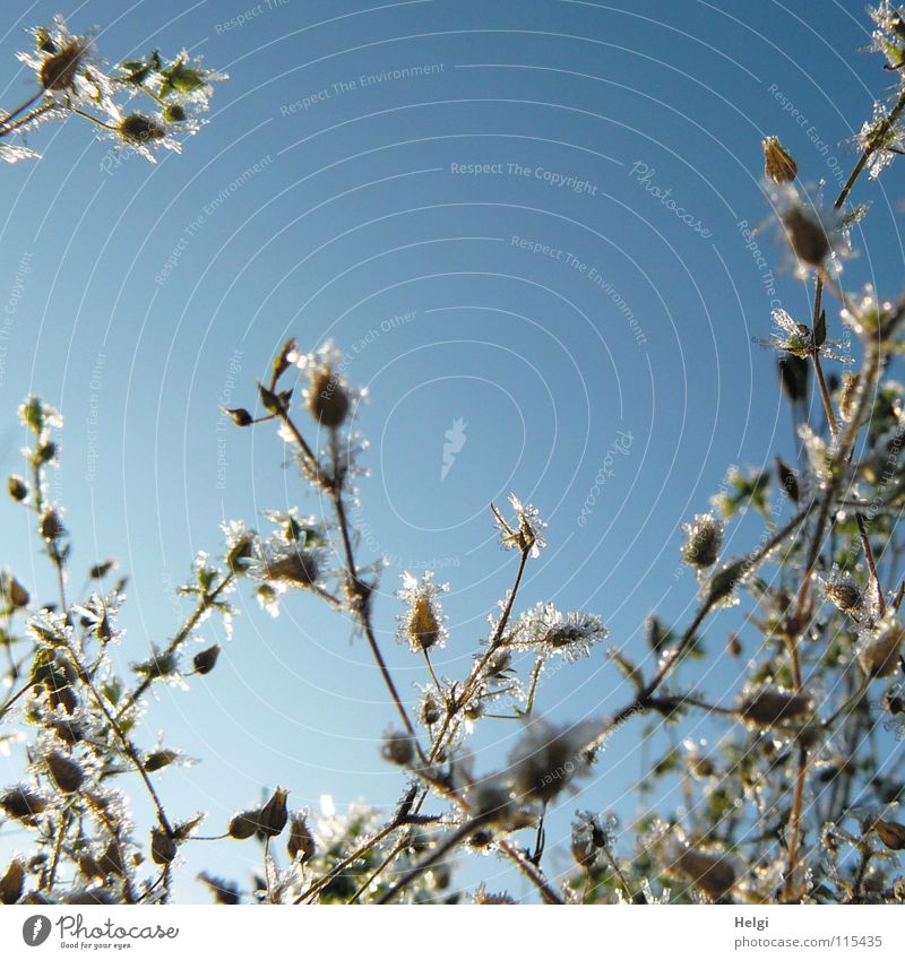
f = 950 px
Operator: How much is the width of the dried flower head at (x=549, y=759) (cm)? Roughly is fine. Leave out the unit.
Robot: 1
Operator: Size comparison between the seed pod at (x=772, y=707) and the dried plant stem at (x=482, y=660), please. Which is bigger?
Robot: dried plant stem
